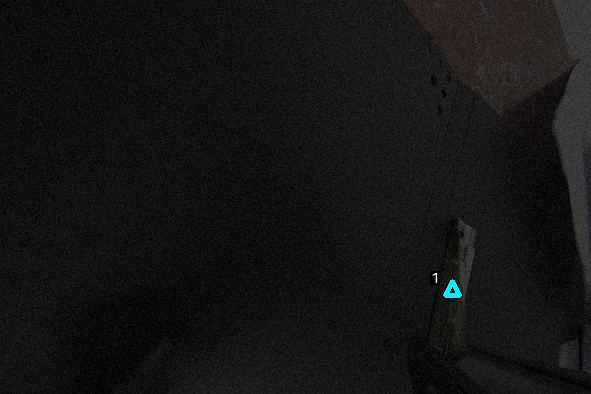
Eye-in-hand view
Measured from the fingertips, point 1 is 6.1 inches away.
